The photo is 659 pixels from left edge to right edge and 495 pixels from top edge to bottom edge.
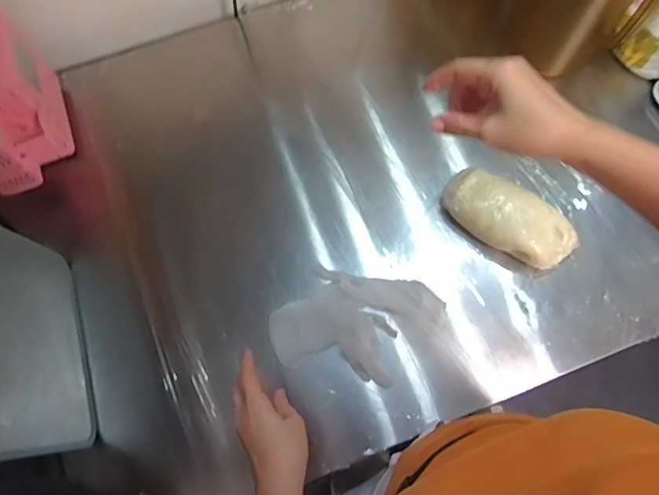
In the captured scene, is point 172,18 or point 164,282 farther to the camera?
point 172,18

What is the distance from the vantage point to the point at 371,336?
0.674m

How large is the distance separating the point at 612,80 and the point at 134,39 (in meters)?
0.926

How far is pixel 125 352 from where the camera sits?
85.2 cm

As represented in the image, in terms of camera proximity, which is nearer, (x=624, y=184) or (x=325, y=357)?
(x=624, y=184)

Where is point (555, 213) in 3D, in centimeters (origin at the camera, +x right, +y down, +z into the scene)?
(33.5, -5.1, 69.6)

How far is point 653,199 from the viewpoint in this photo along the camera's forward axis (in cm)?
36.7

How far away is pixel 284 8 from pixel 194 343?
69.0 cm

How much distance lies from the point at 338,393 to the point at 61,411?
36.7cm

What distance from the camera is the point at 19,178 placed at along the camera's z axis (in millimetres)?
710

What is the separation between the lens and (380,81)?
1011 mm

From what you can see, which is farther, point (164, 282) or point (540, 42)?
point (540, 42)

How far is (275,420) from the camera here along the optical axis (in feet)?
1.570

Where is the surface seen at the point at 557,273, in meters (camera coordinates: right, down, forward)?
(0.349, 0.041, 0.718)

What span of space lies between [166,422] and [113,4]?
0.800 metres

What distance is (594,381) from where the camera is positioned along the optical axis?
136.3cm

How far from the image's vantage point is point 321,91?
105.3cm

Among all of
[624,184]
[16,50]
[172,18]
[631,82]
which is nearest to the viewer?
[624,184]

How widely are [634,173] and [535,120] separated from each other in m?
0.085

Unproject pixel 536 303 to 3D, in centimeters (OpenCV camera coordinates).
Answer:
(31.5, 8.4, 71.3)

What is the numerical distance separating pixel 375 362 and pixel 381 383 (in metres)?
0.029

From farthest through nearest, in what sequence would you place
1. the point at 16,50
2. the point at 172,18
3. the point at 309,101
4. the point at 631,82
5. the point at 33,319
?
the point at 309,101 → the point at 172,18 → the point at 631,82 → the point at 16,50 → the point at 33,319

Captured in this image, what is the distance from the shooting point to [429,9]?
3.042ft
